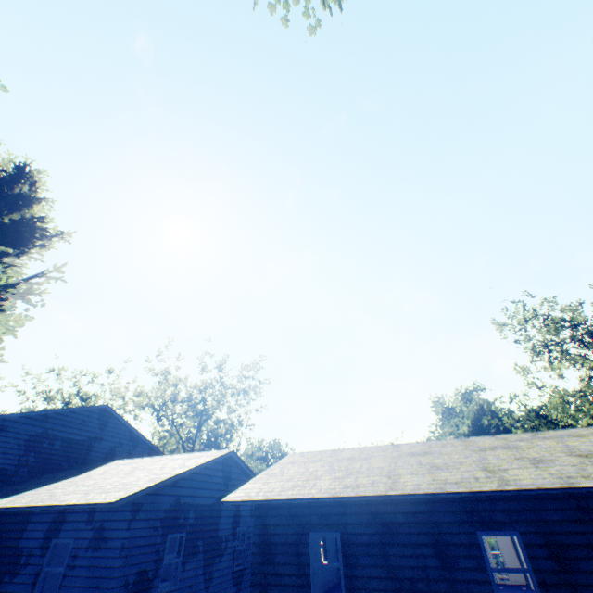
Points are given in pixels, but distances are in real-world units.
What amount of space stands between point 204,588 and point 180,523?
120 inches

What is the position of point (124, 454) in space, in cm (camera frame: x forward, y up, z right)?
(2073, -1105, -1202)

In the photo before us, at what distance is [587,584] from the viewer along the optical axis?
284 inches

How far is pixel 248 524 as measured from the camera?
15711 mm

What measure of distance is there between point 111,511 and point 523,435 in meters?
16.2

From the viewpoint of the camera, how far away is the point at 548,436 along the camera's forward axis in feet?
39.2

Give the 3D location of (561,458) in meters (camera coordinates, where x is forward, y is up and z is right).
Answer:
(9.32, -5.08, 8.32)

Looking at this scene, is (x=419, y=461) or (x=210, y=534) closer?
(x=419, y=461)

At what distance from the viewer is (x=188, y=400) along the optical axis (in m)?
36.7

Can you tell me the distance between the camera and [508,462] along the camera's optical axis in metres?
9.61

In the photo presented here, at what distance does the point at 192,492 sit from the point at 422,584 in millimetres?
9028

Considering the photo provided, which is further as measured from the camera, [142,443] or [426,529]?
[142,443]

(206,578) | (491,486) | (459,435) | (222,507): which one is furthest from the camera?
(459,435)

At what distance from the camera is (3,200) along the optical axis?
10.6 metres

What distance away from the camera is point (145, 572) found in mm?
9828

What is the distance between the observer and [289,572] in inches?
371

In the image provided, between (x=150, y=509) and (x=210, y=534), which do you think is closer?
(x=150, y=509)

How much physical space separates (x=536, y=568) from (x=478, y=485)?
2.21m

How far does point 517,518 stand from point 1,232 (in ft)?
56.9

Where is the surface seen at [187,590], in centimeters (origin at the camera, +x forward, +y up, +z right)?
(1122, -1113, -412)

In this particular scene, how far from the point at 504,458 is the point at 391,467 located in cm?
377

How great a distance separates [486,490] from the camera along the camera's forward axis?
7812mm

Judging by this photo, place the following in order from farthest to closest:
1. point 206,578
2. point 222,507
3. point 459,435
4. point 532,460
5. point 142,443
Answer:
point 459,435
point 142,443
point 222,507
point 206,578
point 532,460
